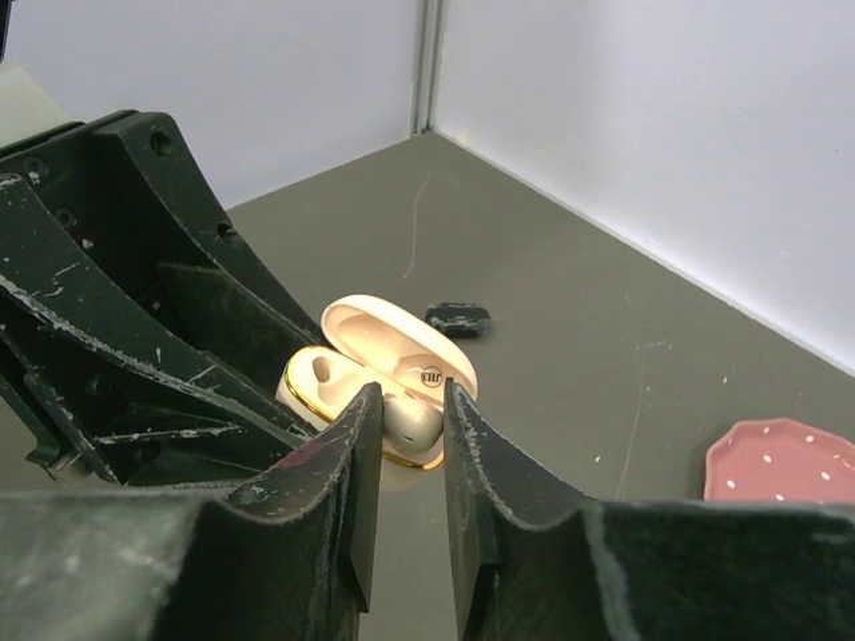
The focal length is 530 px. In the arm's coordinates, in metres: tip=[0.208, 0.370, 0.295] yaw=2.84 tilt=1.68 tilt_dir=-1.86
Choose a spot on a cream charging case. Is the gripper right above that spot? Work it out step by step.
Cream charging case: pixel (384, 346)
Going straight down, the gripper lands at: (413, 402)
Error right in the image ≈ -0.010 m
Error up in the image ≈ 0.016 m
Image right, in the arm's axes = (cos(yaw), sin(yaw)) = (cos(2.84), sin(2.84)) = (-0.955, 0.297)
Image up, in the arm's axes = (-sin(yaw), cos(yaw)) = (-0.297, -0.955)
Move = error right * image right + error up * image up = -0.010 * (-0.955, 0.297) + 0.016 * (-0.297, -0.955) = (0.005, -0.018) m
Target = tip + move = (0.208, 0.370) + (0.005, -0.018) = (0.213, 0.352) m
Distance to move = sqrt(0.005^2 + (-0.018)^2) = 0.019 m
Lined up (within 0.02 m)? 0.019 < 0.02, so yes
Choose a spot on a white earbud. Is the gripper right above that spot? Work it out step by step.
White earbud: pixel (410, 419)
Going straight down, the gripper lands at: (413, 402)
Error right in the image ≈ 0.000 m
Error up in the image ≈ -0.005 m
Image right, in the arm's axes = (cos(yaw), sin(yaw)) = (cos(2.84), sin(2.84)) = (-0.955, 0.297)
Image up, in the arm's axes = (-sin(yaw), cos(yaw)) = (-0.297, -0.955)
Move = error right * image right + error up * image up = 0.000 * (-0.955, 0.297) + (-0.005) * (-0.297, -0.955) = (0.001, 0.005) m
Target = tip + move = (0.208, 0.370) + (0.001, 0.005) = (0.209, 0.375) m
Distance to move = sqrt(0.001^2 + 0.005^2) = 0.005 m
Lined up (within 0.02 m)? 0.005 < 0.02, so yes
